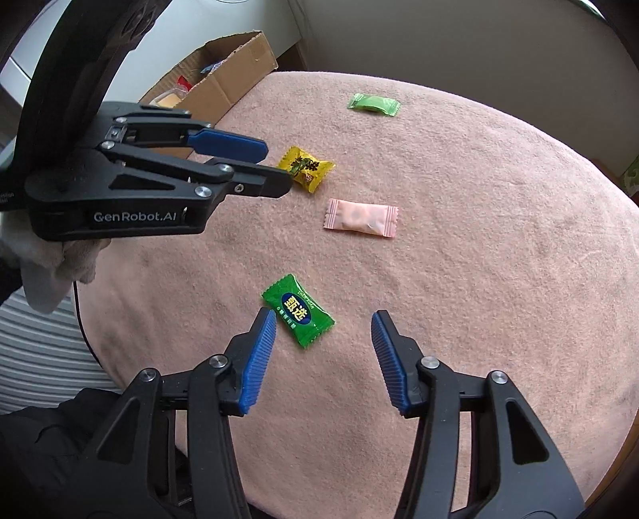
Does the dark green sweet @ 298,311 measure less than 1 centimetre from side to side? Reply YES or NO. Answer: NO
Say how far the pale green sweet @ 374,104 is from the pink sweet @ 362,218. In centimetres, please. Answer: 12.2
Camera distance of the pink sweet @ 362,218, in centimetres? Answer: 16.2
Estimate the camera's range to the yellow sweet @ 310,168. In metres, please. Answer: 0.180
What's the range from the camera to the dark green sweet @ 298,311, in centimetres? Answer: 15.0
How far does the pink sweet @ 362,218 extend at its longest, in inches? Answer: 1.9
